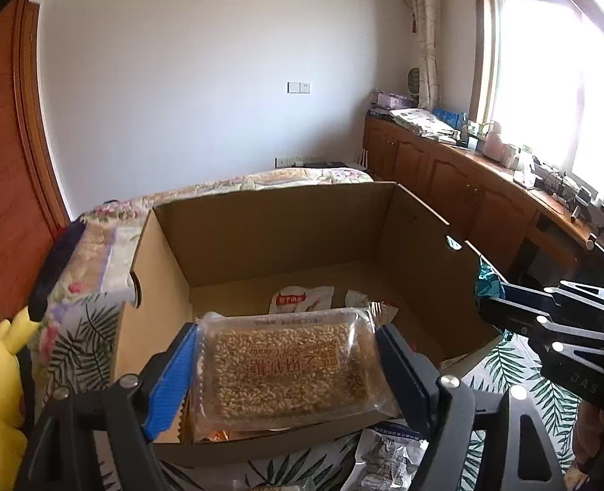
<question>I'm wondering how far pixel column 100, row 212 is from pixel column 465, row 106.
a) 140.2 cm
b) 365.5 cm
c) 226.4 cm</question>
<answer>c</answer>
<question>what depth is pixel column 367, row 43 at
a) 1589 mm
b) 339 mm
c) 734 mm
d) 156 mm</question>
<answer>a</answer>
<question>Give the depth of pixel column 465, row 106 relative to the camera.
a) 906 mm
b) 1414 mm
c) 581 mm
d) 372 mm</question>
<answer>b</answer>
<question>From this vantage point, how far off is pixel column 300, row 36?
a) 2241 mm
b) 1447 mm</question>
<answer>b</answer>
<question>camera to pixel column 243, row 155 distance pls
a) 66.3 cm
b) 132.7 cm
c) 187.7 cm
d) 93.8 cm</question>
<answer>c</answer>
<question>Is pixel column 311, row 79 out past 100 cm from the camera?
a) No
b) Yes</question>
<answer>b</answer>
